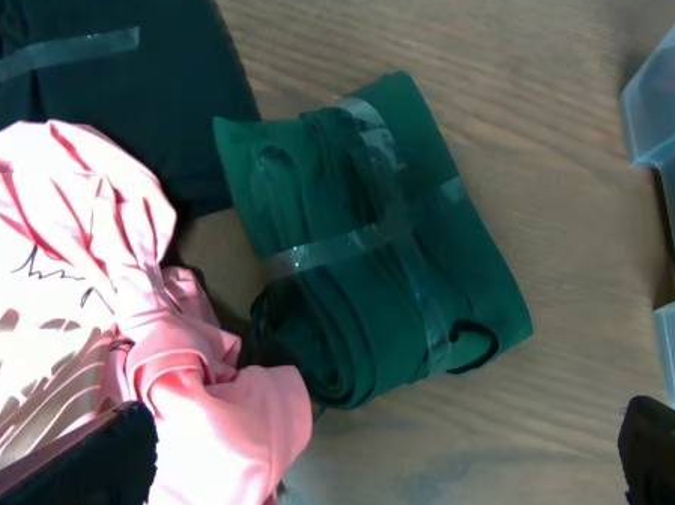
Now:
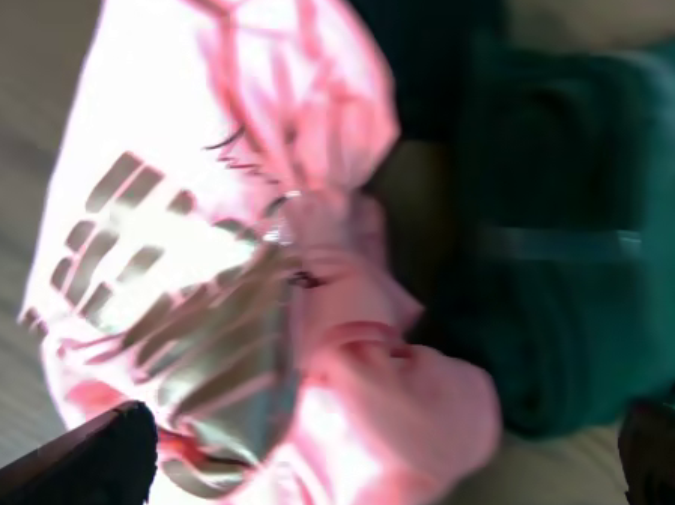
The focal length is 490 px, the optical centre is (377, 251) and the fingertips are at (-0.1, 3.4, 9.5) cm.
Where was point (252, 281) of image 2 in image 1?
[80, 361]
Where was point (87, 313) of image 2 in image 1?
out of view
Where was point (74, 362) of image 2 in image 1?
out of view
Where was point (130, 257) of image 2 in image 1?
out of view
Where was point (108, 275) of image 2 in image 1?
out of view
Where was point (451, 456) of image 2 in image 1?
[276, 439]
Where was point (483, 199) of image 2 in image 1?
[260, 237]
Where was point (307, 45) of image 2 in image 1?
[78, 170]
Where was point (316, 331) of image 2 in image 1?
[135, 378]
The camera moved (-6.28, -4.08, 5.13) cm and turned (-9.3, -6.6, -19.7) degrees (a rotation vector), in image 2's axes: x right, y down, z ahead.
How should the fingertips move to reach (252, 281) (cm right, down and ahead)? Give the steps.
Match in image 1: (80, 361)
Lens distortion: small
Corrected for the turn = (80, 361) rotated by (9.3, 6.6, 19.7) degrees = (148, 188)
Shift in x = 148 − 252 = -104 px
Pixels from centre = 148 − 377 = -229 px
Depth = (focal length × move right − pixels from centre × move ahead) ÷ shift = (490 × (-6.28) − (-229) × 5.13) ÷ (-104) = (-3077.2 − (-1174.77)) ÷ (-104) = -1902.43 ÷ (-104) = 18.3 cm
Right of the camera = (x − centre x) × depth ÷ focal length = (252 − 377) × 18.3 ÷ 490 = -4.7 cm
Down from the camera = (y − centre y) × depth ÷ focal length = (281 − 251) × 18.3 ÷ 490 = 1.1 cm
Offset = (right, down, depth) − fingertips = (-4.7, 1.1, 18.3) − (-0.1, 3.4, 9.5) = (-4.6, -2.3, 8.8) cm
Would the fingertips close on that exact spot? no
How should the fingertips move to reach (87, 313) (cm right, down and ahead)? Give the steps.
Match in image 1: out of view, so can't triangulate
Depth ≈ 18.1 cm
Right of the camera = (x − centre x) × depth ÷ focal length = (87 − 377) × 18.1 ÷ 490 = -10.7 cm
Down from the camera = (y − centre y) × depth ÷ focal length = (313 − 251) × 18.1 ÷ 490 = 2.3 cm
Offset = (right, down, depth) − fingertips = (-10.7, 2.3, 18.1) − (-0.1, 3.4, 9.5) = (-10.6, -1.1, 8.6) cm
Would the fingertips close on that exact spot? no
